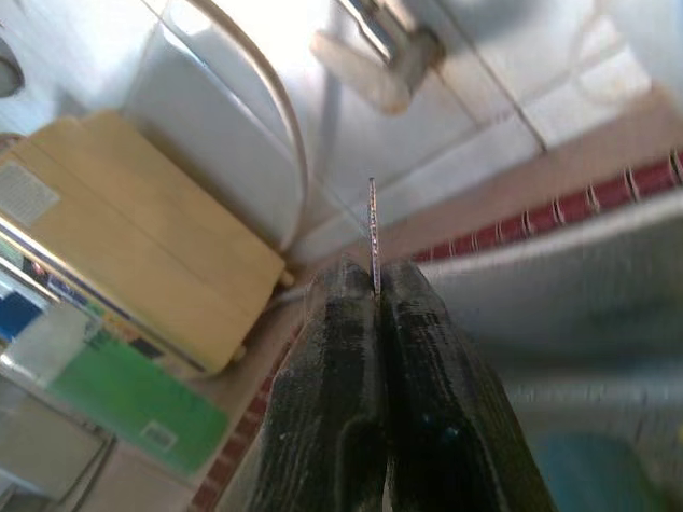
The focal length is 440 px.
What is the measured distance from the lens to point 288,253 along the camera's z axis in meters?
0.521

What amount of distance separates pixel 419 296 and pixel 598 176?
0.688ft

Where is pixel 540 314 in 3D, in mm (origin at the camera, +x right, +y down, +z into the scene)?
(130, 38, 283)

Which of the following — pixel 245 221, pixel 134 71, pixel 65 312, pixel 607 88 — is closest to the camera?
pixel 607 88

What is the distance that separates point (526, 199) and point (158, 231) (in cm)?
33.1

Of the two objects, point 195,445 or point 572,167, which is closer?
point 572,167

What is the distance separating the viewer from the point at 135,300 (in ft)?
1.281

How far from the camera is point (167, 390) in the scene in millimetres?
355

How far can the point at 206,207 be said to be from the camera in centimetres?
46.5

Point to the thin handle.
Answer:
(373,230)

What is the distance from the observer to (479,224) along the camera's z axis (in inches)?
11.67

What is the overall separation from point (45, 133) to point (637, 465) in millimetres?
512

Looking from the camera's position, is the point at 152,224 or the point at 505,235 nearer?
the point at 505,235

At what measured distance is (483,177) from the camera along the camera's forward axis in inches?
13.23

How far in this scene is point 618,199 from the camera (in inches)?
8.45

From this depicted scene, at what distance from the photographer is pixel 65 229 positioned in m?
0.377

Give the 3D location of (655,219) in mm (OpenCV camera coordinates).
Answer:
(145, -17, 199)

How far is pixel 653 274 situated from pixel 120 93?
0.505 meters
